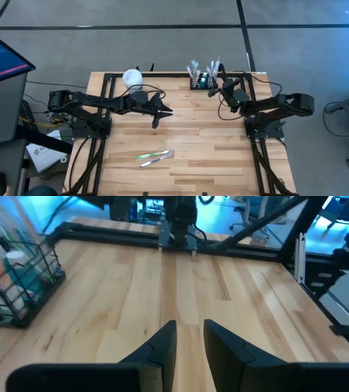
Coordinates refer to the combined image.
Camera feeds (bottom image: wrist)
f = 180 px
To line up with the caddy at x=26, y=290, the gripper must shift left.
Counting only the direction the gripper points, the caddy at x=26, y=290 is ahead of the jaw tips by 181 mm.
